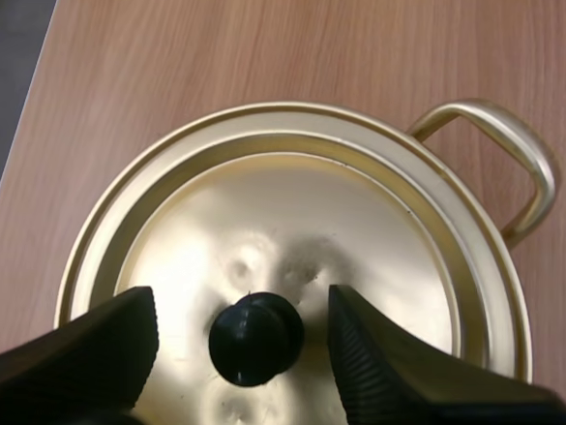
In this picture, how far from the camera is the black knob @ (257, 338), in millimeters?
113
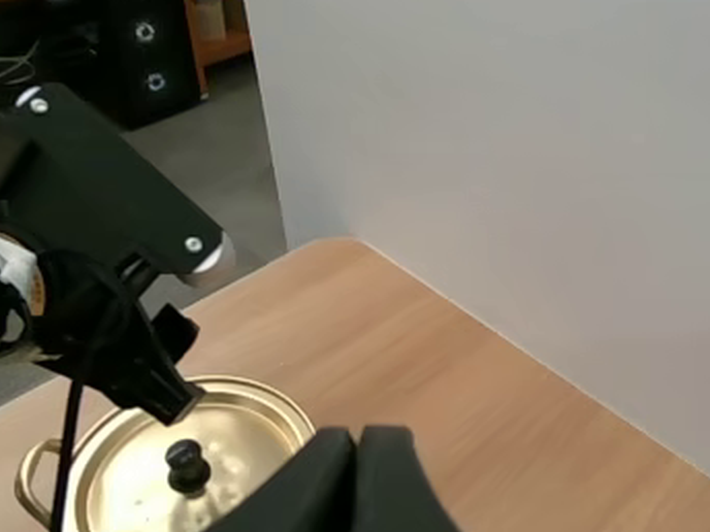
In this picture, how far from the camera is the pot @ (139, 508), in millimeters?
533
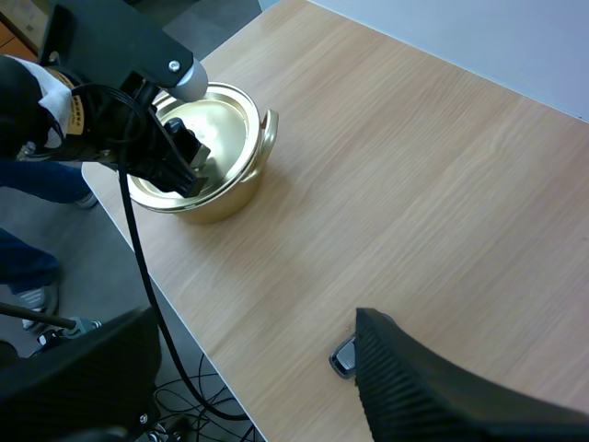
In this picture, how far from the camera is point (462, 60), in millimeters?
432
